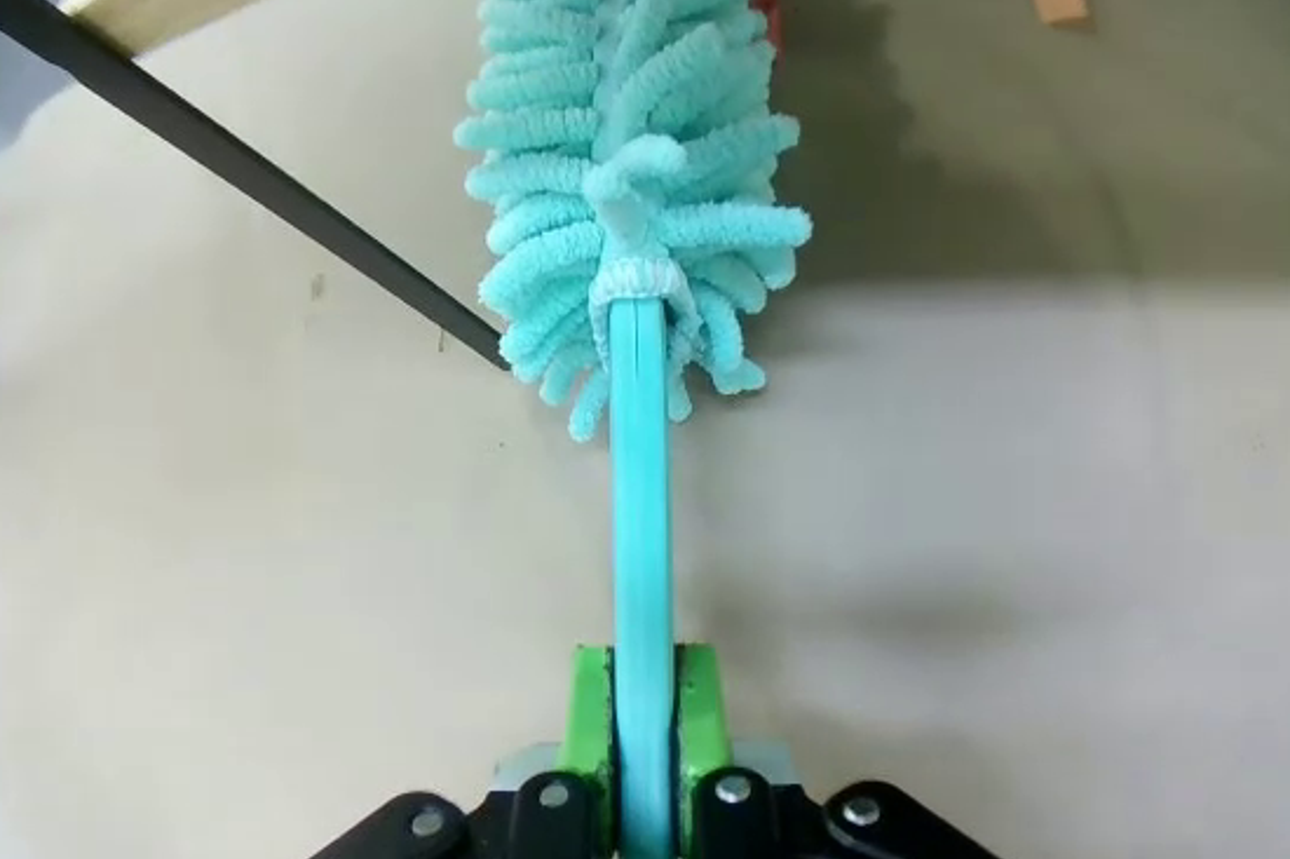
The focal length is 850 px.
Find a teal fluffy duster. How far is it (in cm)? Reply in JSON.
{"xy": [627, 132], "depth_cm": 14.2}
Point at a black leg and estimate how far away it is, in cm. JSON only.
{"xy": [36, 17], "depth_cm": 9.3}
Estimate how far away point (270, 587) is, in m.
0.263
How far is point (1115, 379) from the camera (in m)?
0.183
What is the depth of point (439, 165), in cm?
27.8
